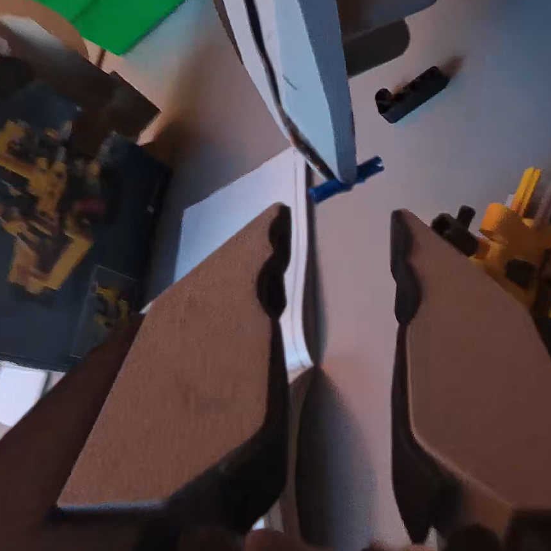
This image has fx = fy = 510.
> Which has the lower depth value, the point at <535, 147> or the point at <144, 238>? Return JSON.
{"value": "point at <535, 147>"}
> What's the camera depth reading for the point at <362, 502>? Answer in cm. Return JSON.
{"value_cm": 18.3}
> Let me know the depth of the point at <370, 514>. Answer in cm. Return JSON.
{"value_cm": 17.9}
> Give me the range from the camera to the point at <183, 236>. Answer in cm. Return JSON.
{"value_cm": 32.2}
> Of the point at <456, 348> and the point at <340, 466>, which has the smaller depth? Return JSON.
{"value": "point at <456, 348>"}
